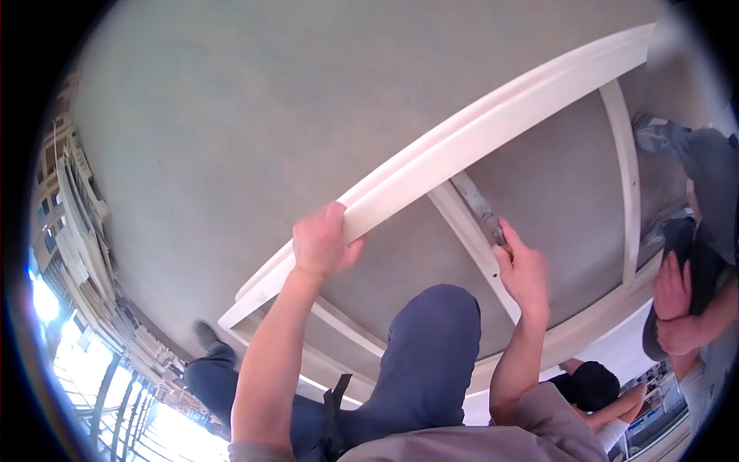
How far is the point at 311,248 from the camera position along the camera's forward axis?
33.7cm

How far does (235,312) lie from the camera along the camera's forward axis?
543 mm

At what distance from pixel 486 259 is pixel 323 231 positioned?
34.8 centimetres

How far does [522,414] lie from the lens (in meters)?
0.249

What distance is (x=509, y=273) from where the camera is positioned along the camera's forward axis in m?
0.337

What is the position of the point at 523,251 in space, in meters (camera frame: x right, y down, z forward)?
(0.206, 0.023, 0.336)

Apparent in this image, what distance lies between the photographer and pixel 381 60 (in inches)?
12.85

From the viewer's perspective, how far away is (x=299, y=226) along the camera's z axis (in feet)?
1.135

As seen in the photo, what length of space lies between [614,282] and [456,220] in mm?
793

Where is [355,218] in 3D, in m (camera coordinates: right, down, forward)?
(-0.056, -0.027, 0.344)

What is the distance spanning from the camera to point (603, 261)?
0.528 m

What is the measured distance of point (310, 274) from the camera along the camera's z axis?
0.340m

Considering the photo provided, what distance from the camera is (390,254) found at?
21.73 inches

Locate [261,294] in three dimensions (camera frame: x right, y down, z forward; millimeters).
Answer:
(-301, 131, 470)
